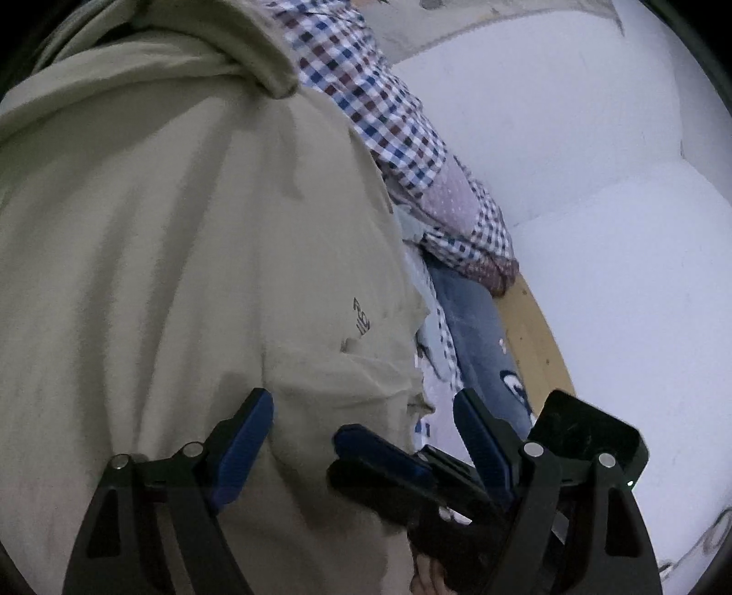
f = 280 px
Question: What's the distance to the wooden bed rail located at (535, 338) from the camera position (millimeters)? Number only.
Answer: 1017

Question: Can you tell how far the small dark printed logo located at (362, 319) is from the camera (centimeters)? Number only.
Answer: 29.8

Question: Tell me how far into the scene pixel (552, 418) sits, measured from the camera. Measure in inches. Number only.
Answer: 6.0

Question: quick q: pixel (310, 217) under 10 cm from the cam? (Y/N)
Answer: N

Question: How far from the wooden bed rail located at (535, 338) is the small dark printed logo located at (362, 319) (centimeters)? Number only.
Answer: 103.0

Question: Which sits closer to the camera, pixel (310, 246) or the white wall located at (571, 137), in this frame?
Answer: pixel (310, 246)

